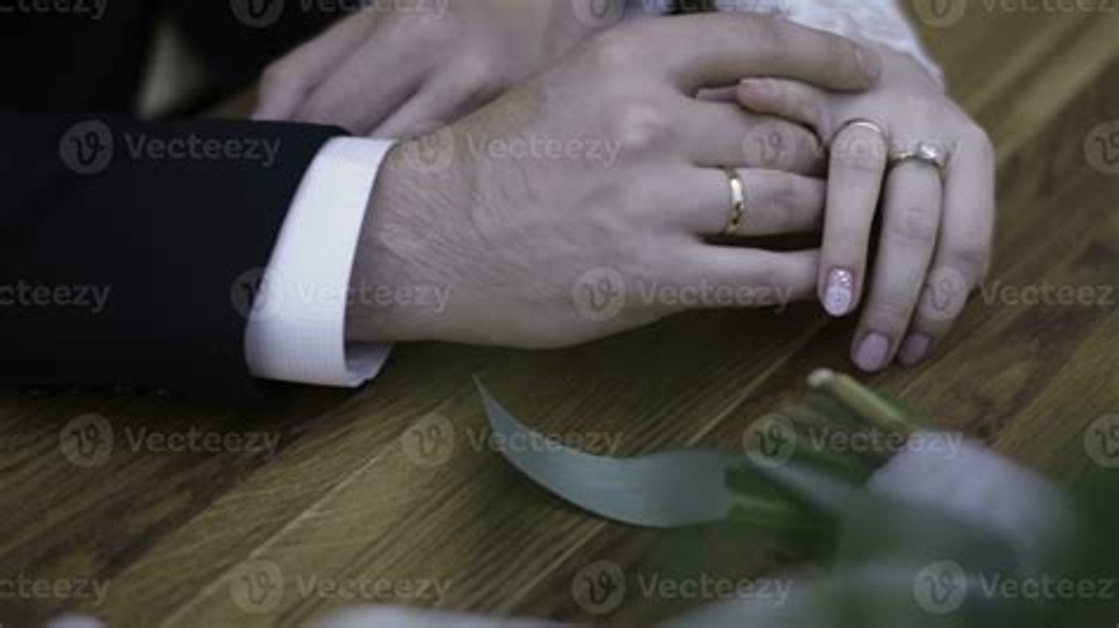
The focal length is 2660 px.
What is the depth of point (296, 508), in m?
0.841
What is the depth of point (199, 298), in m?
0.870
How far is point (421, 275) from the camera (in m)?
0.885
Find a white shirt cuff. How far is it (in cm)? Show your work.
Position in the image: (317, 275)
Edges: (296, 381), (345, 138)
Size in pixels = √((345 − 296)² + (381 − 138)²) = 248 px
True size ≈ 8.2 cm
Distance from the camera = focal length × true size / size in pixels = 2660 × 8.2 / 248 = 88.0 cm
